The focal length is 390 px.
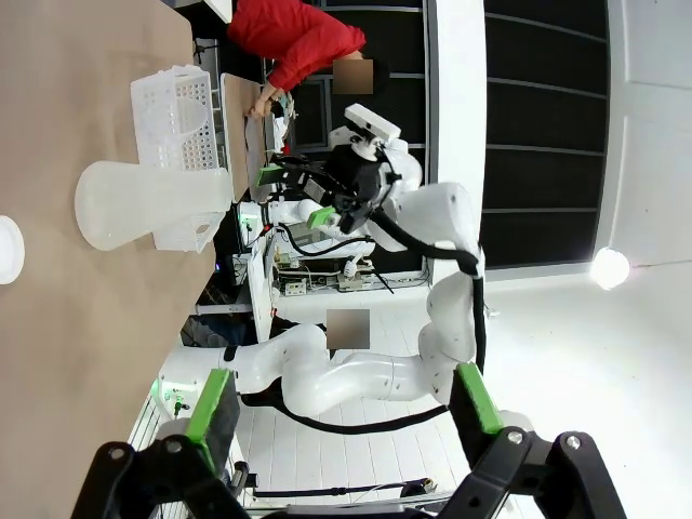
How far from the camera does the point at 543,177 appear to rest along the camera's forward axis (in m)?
4.56

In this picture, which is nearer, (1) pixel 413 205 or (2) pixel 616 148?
(1) pixel 413 205

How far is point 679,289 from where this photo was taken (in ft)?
10.49

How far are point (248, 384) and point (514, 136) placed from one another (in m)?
4.58

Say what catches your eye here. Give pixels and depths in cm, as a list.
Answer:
- frosted conical flask (152, 205): 38.0 cm

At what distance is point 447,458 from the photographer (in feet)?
8.78

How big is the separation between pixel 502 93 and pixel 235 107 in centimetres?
359.7

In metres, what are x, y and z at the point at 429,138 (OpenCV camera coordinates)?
(1.040, -1.547, 4.511)

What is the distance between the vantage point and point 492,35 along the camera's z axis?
376.0 centimetres

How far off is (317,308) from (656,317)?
4280mm

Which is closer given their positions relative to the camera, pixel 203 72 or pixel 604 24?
pixel 203 72

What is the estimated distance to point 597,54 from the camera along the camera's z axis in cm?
378.4

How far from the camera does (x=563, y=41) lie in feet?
12.29

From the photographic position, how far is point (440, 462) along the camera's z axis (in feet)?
8.73

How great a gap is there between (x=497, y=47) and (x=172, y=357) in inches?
182.16

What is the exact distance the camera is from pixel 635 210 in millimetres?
3952

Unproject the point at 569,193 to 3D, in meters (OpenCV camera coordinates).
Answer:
(3.055, -0.996, 4.648)

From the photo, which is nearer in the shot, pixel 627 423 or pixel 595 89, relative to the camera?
pixel 627 423
